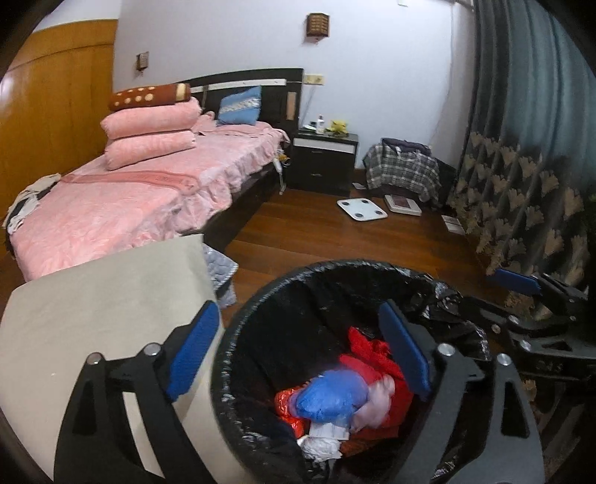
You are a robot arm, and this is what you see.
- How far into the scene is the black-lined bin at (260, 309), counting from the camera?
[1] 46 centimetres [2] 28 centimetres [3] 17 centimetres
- 2
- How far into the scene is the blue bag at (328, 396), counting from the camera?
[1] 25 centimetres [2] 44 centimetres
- 1
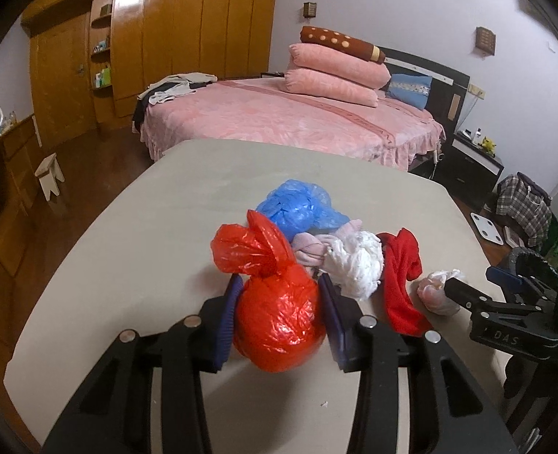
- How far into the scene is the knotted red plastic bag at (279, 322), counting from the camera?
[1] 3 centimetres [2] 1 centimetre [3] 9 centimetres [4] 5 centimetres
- 3
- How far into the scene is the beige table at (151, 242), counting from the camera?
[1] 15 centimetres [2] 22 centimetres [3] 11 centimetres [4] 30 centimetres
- 2
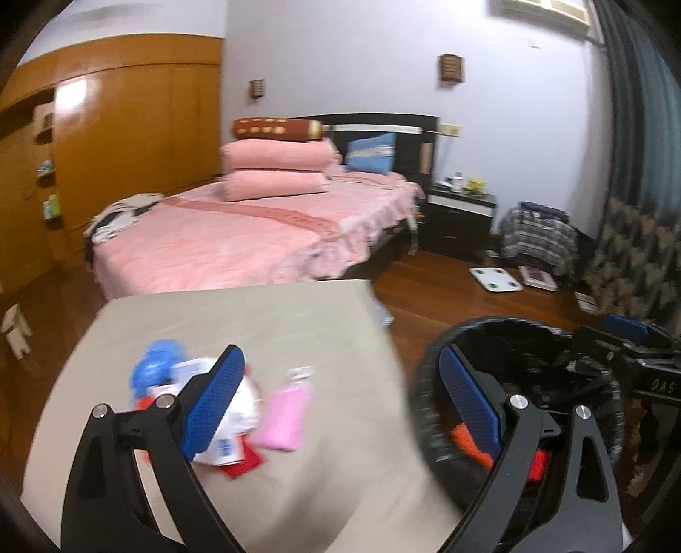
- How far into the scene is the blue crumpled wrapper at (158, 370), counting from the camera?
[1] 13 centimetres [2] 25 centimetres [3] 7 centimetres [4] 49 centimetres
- 2
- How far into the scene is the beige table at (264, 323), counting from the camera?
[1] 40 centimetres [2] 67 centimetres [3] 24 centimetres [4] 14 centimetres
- 1
